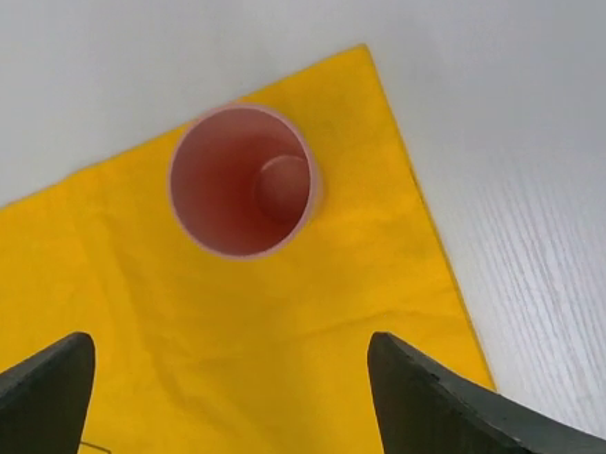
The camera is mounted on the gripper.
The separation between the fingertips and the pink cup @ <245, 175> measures 11 in.
